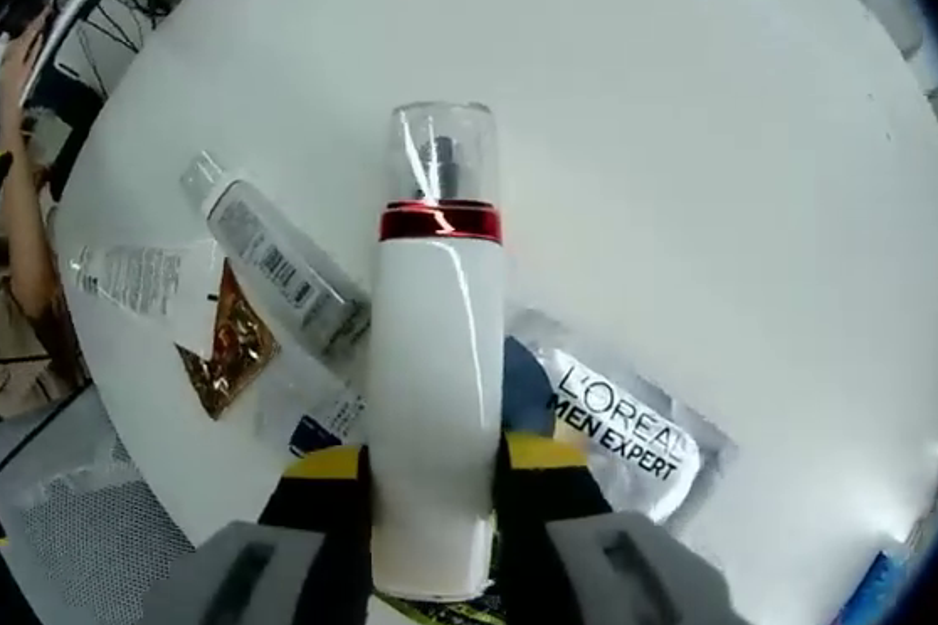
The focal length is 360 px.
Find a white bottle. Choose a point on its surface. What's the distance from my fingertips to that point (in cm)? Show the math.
Where the fingertips would meet: at (464, 428), depth ≈ 12.8 cm
White bottle: at (432, 422), depth ≈ 8.7 cm
Forward = object depth - fingertip depth = 8.7 - 12.8 = -4.1 cm
Right of the fingertips ≈ -1.2 cm
Down from the fingertips ≈ -1.9 cm
Distance = sqrt(forward^2 + right^2 + down^2) = sqrt((-4.1)^2 + (-1.2)^2 + (-1.9)^2) = 4.7 cm
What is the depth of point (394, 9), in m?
0.156
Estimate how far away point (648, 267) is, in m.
0.117
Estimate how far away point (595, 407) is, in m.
0.112
